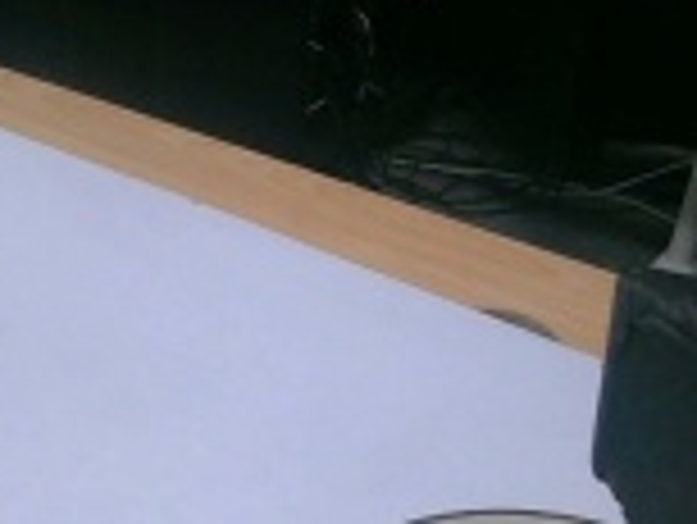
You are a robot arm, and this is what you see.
Prompt: As seen in the photo, which lies farther from the camera: the point at (553, 303) or the point at (38, 385)?
Response: The point at (553, 303).

Prompt: Roughly how much farther back than the point at (79, 398) is the point at (198, 75)?
Response: 139.4 cm.

Prompt: How far are the point at (79, 398) and the point at (553, 303) from each other?
Response: 22.1 cm.

Prompt: Taking depth into account, what's the distance between the point at (198, 75) and the point at (444, 380)?
Response: 144.7 cm.

Prompt: In this image, is the point at (498, 412) over 52 cm away from the camera?
Response: No.

Prompt: Tell me how far into the scene the point at (466, 93) sits, measured from the camera.
Response: 207.5 cm.

